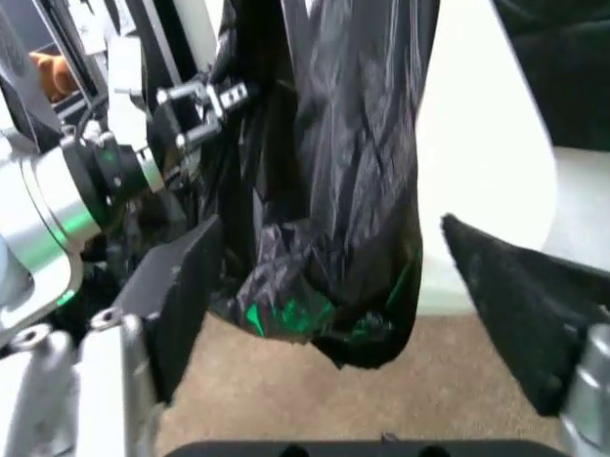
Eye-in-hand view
Relative to the camera, the point at (42, 201) sits at a depth of 27 cm.
Along the camera's viewing axis, the point at (137, 121) is 29 cm out.
The distance between the lens and the point at (107, 195) is 29 cm.
The point at (71, 231) is at a depth of 28 cm.
The point at (13, 207) appears at a camera distance of 26 cm.
The point at (67, 186) sits 27 cm from the camera.
The estimated depth of the point at (150, 145) from the camera is 30 cm.
